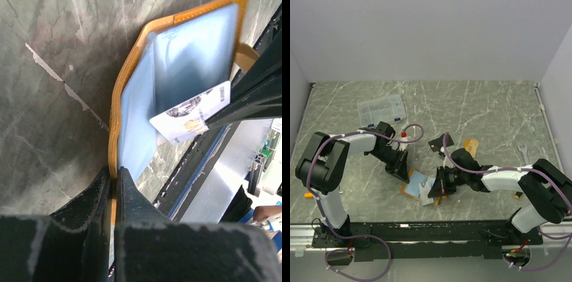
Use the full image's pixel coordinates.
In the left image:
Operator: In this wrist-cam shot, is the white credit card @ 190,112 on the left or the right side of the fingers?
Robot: Measured against the claw, the white credit card @ 190,112 lies right.
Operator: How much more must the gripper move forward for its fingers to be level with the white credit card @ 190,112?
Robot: In the gripper's forward direction, the gap from the tips to the white credit card @ 190,112 measures 4.8 centimeters.
